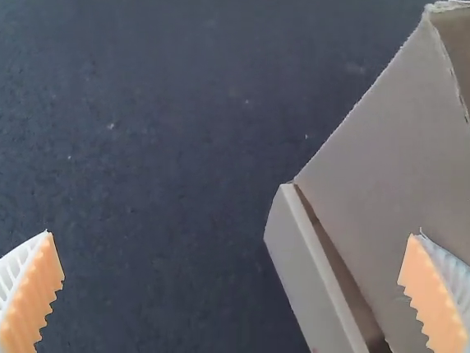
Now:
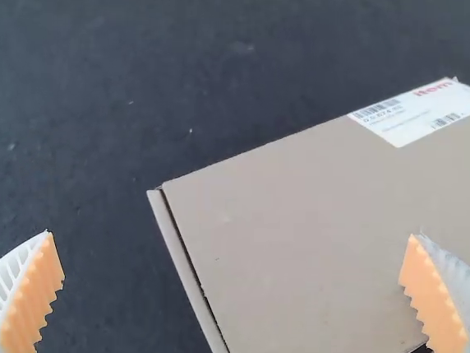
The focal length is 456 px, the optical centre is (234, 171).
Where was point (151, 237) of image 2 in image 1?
[261, 233]
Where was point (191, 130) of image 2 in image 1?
[306, 136]
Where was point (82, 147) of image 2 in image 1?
[193, 137]
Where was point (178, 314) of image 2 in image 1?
[281, 314]
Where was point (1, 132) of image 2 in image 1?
[100, 111]
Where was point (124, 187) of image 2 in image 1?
[236, 181]
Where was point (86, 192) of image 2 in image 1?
[194, 181]
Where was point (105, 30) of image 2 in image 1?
[221, 32]
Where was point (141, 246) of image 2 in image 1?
[249, 241]
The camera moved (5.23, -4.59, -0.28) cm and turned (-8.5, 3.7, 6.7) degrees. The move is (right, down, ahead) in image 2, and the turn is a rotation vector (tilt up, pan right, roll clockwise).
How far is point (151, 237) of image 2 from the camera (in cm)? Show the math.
Same point in image 1: (261, 233)
Lens distortion: small
Without the rotation = (261, 233) rotated by (8.5, -3.7, -6.7) degrees = (234, 163)
Disparity in x = 234 − 151 = 83 px
Pixels from centre = 234 − 234 = 0 px
Depth = (focal length × move right − pixels from centre × move ahead) ÷ disparity = (456 × 5.23 − 0 × (-0.28)) ÷ 83 = (2384.88 − 0) ÷ 83 = 2384.88 ÷ 83 = 28.7 cm
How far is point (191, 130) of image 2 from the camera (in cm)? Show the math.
Same point in image 1: (306, 136)
Lens distortion: small
Without the rotation = (306, 136) rotated by (8.5, -3.7, -6.7) degrees = (269, 61)
Disparity in x = 269 − 191 = 78 px
Pixels from centre = 269 − 234 = 35 px
Depth = (focal length × move right − pixels from centre × move ahead) ÷ disparity = (456 × 5.23 − 35 × (-0.28)) ÷ 78 = (2384.88 − (-9.8)) ÷ 78 = 2394.68 ÷ 78 = 30.7 cm
